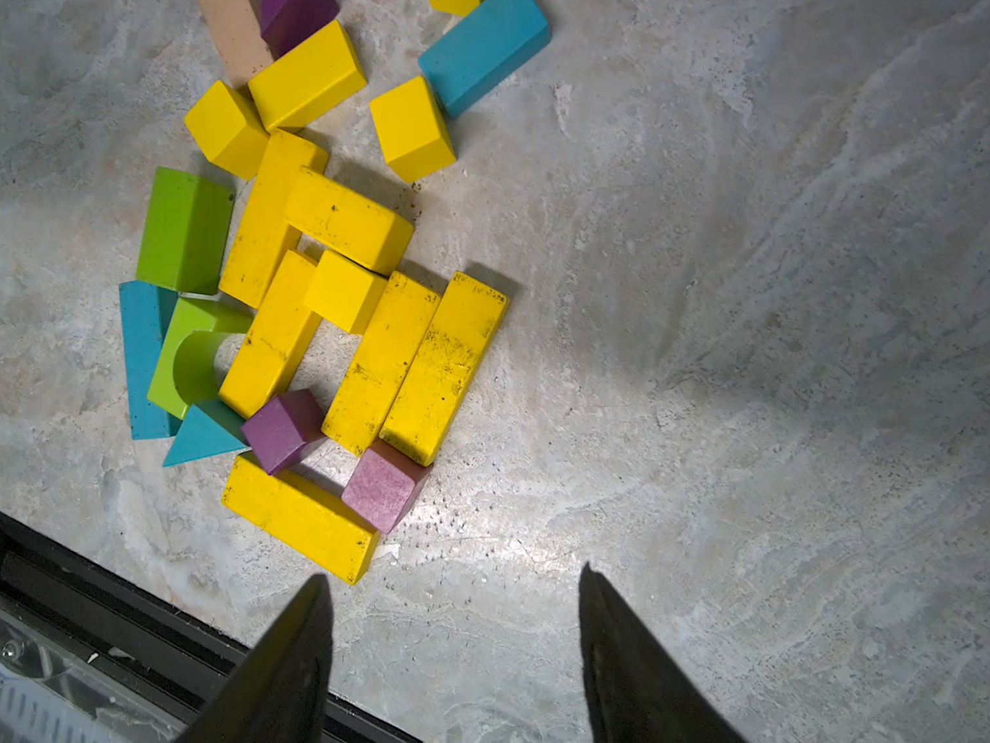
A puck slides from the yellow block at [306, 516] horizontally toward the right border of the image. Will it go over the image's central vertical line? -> yes
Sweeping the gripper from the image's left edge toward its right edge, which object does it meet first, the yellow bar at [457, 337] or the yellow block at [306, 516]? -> the yellow block
